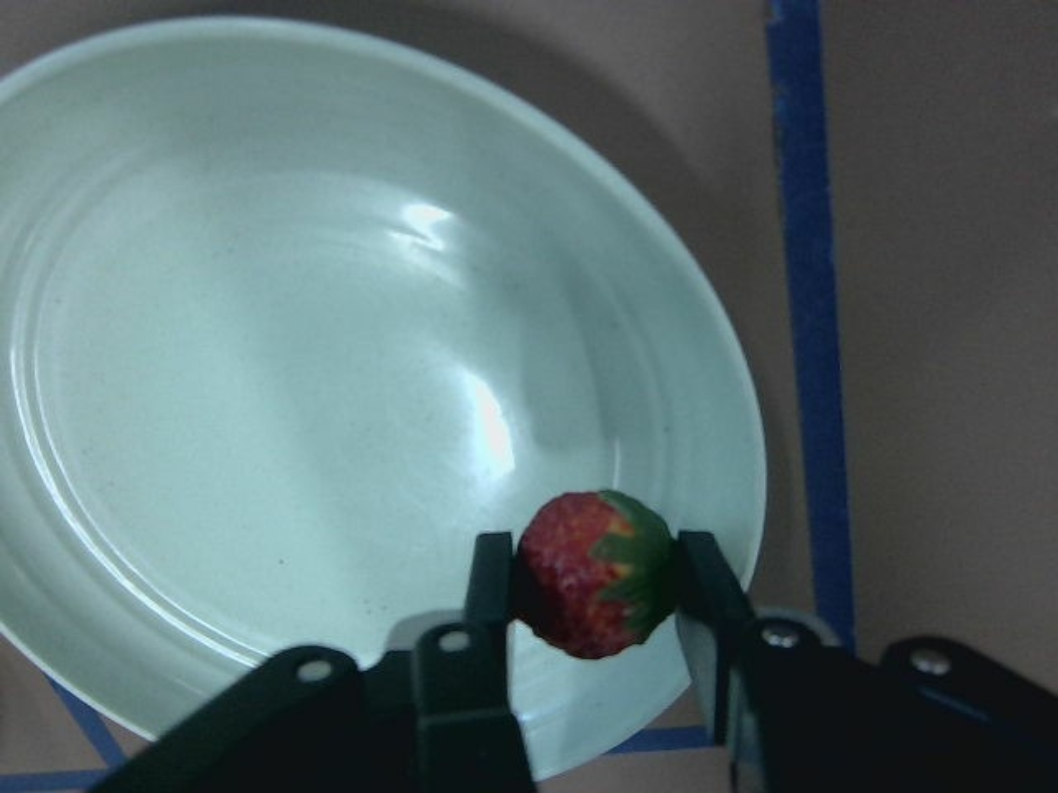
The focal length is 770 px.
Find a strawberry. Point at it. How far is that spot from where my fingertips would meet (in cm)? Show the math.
Where the fingertips would meet: pixel (597, 581), depth ≈ 15.9 cm
Strawberry: pixel (592, 560), depth ≈ 14.2 cm
Ahead = object depth - fingertip depth = 14.2 - 15.9 = -1.7 cm
Right of the fingertips ≈ -0.2 cm
Down from the fingertips ≈ -0.8 cm
Total distance = √(ahead² + right² + down²) = √((-1.7)² + (-0.2)² + (-0.8)²) = 1.9 cm
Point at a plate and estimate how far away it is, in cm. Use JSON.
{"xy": [336, 313], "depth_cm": 17.3}
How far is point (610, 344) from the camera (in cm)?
16.6
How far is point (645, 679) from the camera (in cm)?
19.5
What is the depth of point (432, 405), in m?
0.182
